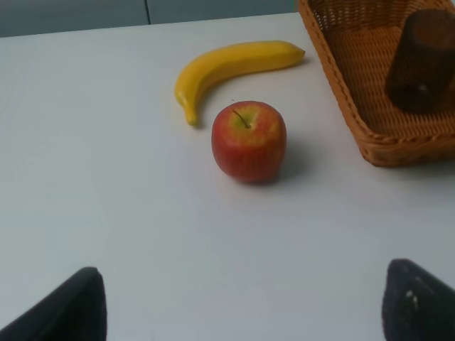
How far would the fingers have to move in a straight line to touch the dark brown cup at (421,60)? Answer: 40.2 cm, roughly.
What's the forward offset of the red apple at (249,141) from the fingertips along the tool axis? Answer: Still 29.2 cm.
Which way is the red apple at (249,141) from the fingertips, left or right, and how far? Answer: Roughly 1.5 cm to the right.
